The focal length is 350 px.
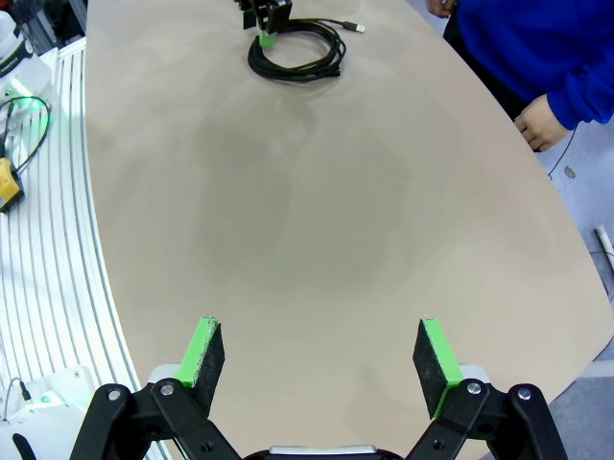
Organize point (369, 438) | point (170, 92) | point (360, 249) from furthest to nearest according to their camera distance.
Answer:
point (170, 92) → point (360, 249) → point (369, 438)

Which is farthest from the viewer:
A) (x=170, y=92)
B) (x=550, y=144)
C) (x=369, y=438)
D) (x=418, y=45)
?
(x=550, y=144)

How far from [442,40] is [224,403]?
63.1 cm

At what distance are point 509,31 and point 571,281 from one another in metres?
0.447

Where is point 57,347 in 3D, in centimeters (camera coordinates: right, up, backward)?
(-41.6, -18.4, -45.0)

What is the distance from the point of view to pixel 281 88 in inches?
17.57

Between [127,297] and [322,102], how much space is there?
345mm

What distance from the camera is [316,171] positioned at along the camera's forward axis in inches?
15.95

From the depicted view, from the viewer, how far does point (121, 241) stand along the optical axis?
367 mm

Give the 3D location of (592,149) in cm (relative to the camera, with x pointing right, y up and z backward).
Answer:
(177.8, 54.1, -159.1)

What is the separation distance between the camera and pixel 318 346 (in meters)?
0.341

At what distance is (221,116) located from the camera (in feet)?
1.403

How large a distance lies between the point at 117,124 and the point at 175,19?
0.242 meters

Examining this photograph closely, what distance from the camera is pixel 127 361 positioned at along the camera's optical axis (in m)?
0.454

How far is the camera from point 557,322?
13.99 inches

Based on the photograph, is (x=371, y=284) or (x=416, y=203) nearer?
(x=371, y=284)

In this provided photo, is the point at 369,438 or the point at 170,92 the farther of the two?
the point at 170,92

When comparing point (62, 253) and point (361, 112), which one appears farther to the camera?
point (62, 253)

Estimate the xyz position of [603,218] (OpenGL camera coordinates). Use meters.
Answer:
(1.668, 0.099, -1.438)

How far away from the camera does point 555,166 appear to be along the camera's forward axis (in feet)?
4.921

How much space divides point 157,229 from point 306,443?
284mm

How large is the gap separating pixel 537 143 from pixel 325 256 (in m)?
0.504

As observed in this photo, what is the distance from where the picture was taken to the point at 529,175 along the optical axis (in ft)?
1.386
